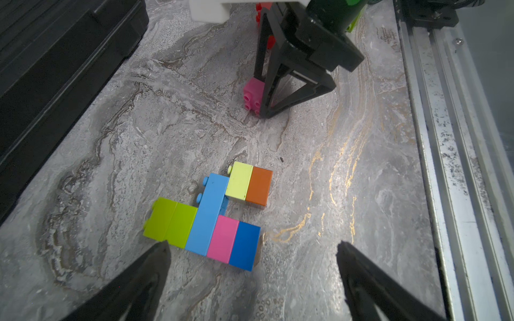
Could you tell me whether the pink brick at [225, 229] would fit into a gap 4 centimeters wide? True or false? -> True
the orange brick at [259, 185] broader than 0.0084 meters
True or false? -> True
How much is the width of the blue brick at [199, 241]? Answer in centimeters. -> Approximately 1.8 centimeters
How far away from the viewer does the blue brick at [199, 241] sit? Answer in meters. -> Approximately 0.149 meters
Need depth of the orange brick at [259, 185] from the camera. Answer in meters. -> Approximately 0.165 meters
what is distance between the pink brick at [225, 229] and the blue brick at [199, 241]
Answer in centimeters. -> Approximately 2.3 centimeters
